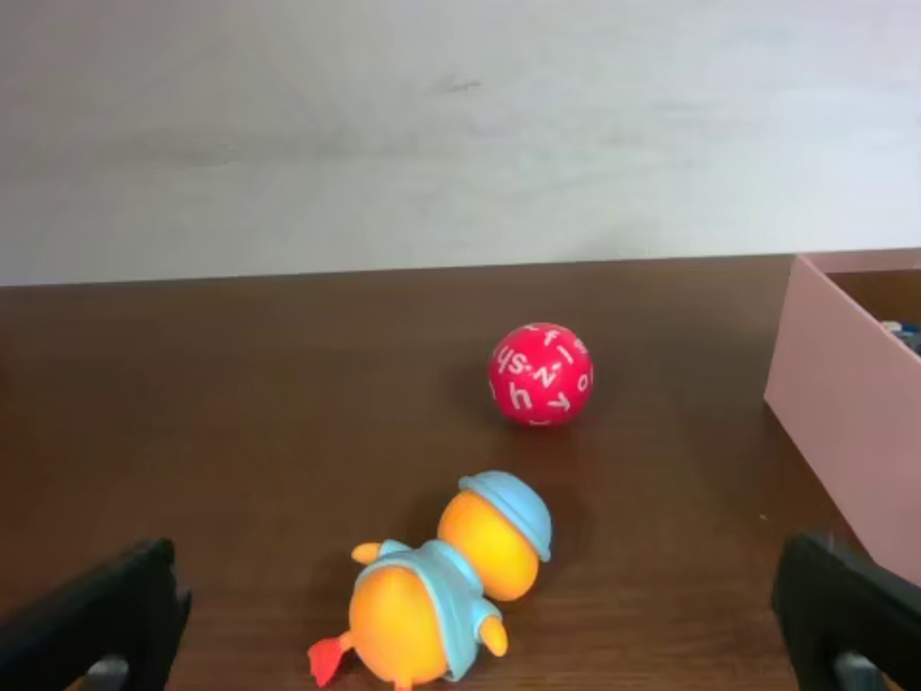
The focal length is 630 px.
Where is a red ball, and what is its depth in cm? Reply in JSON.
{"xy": [542, 367], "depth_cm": 37.0}
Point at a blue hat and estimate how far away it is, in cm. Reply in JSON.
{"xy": [507, 492], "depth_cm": 28.7}
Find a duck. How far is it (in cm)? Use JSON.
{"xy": [421, 613], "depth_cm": 23.8}
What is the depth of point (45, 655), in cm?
6.6
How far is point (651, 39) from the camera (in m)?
0.537
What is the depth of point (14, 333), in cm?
56.8
